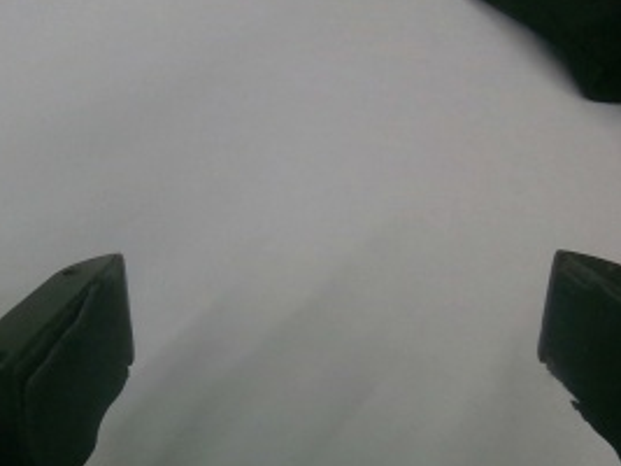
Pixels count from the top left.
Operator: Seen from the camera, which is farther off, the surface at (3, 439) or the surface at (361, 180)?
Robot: surface at (361, 180)
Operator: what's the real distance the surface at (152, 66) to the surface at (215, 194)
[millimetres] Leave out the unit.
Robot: 54
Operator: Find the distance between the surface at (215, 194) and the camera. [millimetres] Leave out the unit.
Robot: 151
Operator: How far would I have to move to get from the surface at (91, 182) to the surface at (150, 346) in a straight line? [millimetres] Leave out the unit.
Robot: 52
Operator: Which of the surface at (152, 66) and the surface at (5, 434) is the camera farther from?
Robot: surface at (152, 66)
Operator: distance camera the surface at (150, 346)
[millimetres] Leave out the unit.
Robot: 127
